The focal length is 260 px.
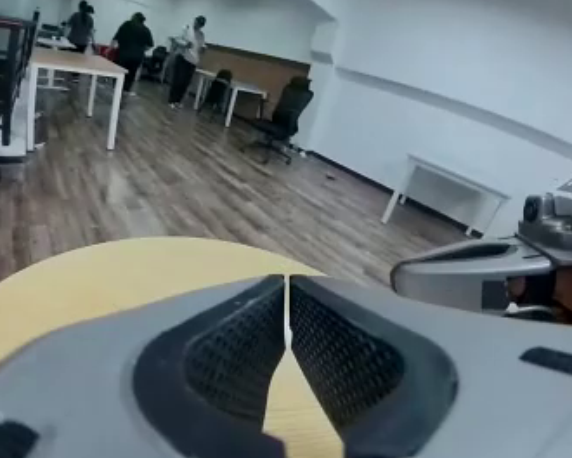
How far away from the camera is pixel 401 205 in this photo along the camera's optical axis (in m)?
3.301

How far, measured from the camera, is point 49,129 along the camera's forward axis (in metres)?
1.924

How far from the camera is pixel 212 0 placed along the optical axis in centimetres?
450.1

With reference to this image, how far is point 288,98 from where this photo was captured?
3.163 metres

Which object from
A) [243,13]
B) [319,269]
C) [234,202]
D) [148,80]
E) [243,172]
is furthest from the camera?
[148,80]

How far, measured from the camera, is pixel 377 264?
1.939 metres

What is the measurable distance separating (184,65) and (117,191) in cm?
325.3

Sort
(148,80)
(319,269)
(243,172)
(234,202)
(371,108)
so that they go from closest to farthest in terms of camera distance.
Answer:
1. (319,269)
2. (234,202)
3. (243,172)
4. (371,108)
5. (148,80)

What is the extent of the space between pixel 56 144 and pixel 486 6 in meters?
4.912

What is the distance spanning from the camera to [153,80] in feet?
19.126

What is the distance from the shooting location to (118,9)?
156.03 inches

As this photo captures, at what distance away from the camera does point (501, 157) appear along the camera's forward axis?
250.0cm

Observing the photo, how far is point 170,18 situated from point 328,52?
15.387 ft

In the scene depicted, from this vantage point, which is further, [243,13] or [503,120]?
[243,13]

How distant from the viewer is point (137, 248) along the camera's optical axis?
1.239 ft

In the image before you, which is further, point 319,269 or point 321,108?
point 321,108

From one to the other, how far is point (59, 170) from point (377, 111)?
365.1 cm

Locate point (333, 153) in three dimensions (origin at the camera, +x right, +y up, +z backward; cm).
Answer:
(74.2, 113.7, -387.5)

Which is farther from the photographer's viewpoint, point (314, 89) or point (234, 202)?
point (314, 89)

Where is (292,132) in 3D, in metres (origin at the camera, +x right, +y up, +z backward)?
(0.078, 1.213, -3.171)

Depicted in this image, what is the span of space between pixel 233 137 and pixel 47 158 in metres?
2.467

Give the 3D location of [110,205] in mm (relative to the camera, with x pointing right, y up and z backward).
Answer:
(-1110, 92, -1498)

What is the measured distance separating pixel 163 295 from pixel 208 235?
1.339 meters
